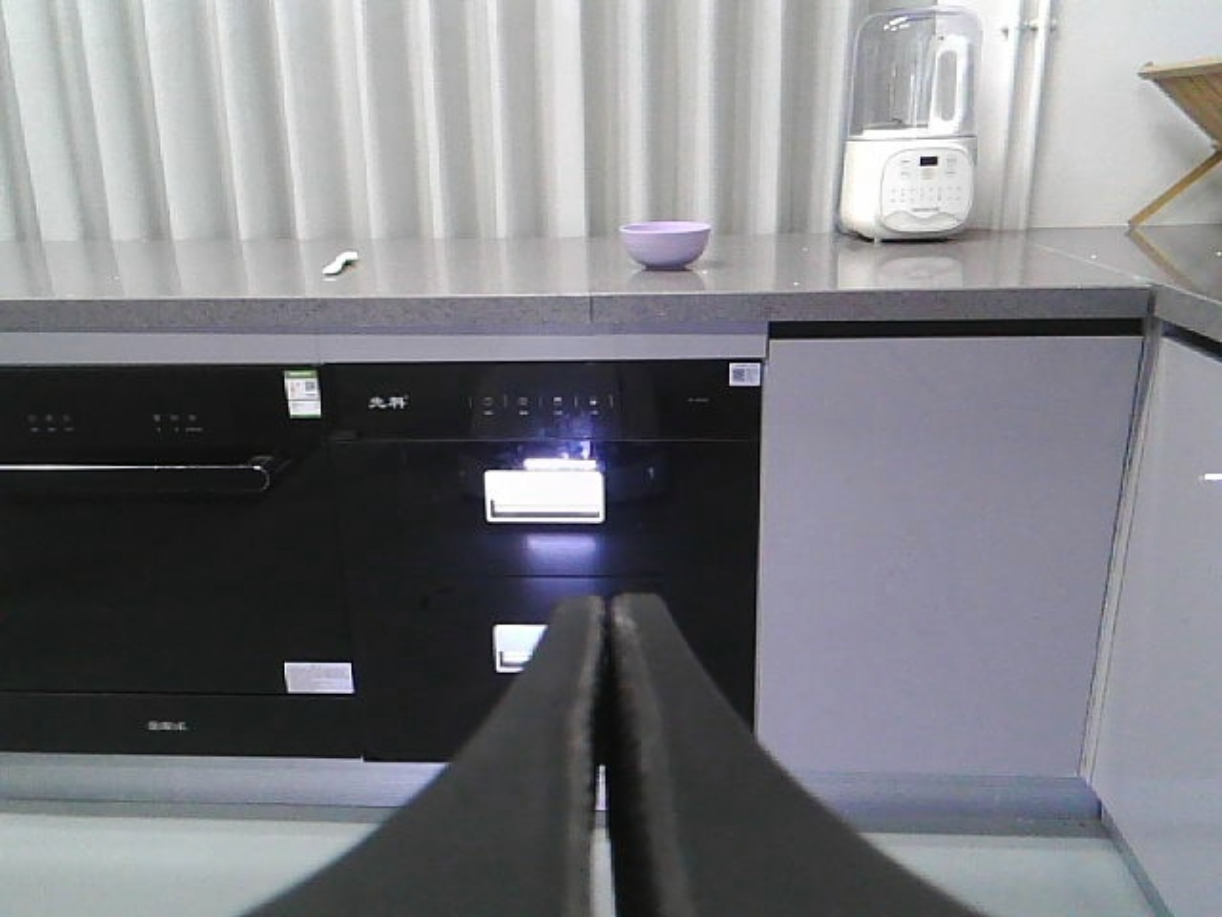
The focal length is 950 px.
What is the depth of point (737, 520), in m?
1.298
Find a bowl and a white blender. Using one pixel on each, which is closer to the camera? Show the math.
Bowl: pixel (663, 243), depth ≈ 133.0 cm
White blender: pixel (909, 148), depth ≈ 152.2 cm
Comparison: 133.0 < 152.2
Answer: bowl
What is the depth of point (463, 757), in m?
0.081
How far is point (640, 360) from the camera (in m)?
1.234
